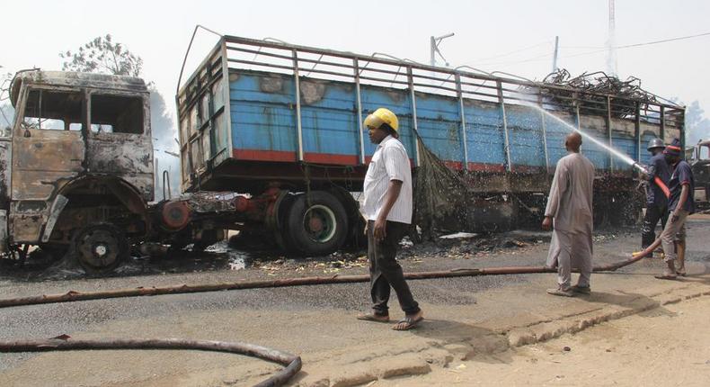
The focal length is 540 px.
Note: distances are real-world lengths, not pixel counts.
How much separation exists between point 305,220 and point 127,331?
4595mm

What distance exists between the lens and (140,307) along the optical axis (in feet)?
14.9

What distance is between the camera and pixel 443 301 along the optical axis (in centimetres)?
498

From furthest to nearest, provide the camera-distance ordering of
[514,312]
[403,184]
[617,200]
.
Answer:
[617,200] → [514,312] → [403,184]

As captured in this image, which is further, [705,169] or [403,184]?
[705,169]

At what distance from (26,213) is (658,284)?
24.3 feet

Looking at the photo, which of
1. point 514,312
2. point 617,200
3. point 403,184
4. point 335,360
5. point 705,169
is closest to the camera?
point 335,360

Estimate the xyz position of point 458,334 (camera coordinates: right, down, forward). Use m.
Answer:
(0.74, 1.01, 3.89)

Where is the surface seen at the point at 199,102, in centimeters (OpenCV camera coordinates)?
(-251, -148, 879)

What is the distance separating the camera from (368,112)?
8859 mm

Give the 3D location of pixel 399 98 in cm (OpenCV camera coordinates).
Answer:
(76, -162, 925)

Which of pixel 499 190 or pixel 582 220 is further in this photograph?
pixel 499 190

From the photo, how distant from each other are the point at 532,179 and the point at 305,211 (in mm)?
5099

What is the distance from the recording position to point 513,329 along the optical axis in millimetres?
4074

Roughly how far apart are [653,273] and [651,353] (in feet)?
11.4

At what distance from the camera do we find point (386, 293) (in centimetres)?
407

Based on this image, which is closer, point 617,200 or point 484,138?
point 484,138

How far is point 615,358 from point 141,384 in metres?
2.98

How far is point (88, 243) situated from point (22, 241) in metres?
0.72

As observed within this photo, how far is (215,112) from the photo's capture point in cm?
806

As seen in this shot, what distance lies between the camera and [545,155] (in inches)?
437

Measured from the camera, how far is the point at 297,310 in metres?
4.55

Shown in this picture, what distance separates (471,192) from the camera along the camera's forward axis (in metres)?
9.90
